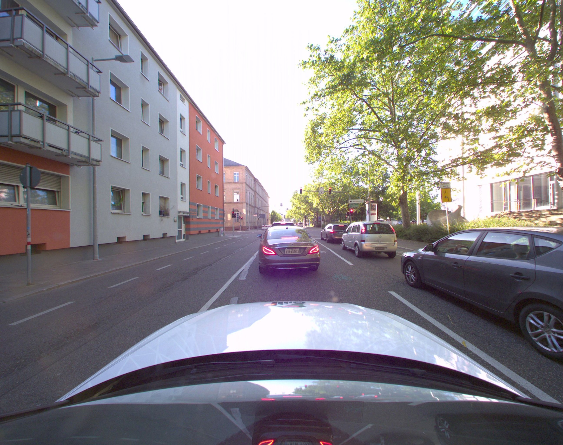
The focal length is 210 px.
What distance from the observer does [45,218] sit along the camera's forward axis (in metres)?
7.38

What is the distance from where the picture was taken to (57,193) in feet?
26.8

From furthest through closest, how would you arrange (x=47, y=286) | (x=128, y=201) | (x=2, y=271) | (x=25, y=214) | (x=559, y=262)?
1. (x=128, y=201)
2. (x=25, y=214)
3. (x=2, y=271)
4. (x=47, y=286)
5. (x=559, y=262)

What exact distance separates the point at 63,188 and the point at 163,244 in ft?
22.9

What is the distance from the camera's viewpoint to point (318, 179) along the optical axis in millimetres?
54465

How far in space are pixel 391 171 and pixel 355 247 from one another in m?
9.75

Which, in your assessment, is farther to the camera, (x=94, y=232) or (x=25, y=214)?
(x=94, y=232)

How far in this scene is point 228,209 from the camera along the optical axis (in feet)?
147

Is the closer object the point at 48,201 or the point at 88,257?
the point at 48,201

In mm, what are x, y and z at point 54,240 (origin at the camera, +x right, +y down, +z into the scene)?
(-8408, 701, 7680)

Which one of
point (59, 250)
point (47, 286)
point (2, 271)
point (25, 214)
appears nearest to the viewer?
point (47, 286)

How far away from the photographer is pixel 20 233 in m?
6.71

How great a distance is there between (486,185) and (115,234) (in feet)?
109

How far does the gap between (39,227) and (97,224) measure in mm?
1987

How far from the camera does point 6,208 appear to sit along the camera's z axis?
639 cm

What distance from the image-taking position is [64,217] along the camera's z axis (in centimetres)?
799

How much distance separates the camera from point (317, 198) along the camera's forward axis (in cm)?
5032

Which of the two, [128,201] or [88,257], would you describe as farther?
[128,201]

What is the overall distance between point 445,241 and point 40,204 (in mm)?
12522

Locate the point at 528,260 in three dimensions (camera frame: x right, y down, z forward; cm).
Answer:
(307, 48, 266)

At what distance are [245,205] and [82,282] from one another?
3909 cm

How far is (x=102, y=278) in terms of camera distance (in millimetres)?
6506

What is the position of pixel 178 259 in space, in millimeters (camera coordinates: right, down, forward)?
(-5004, 1742, 9822)
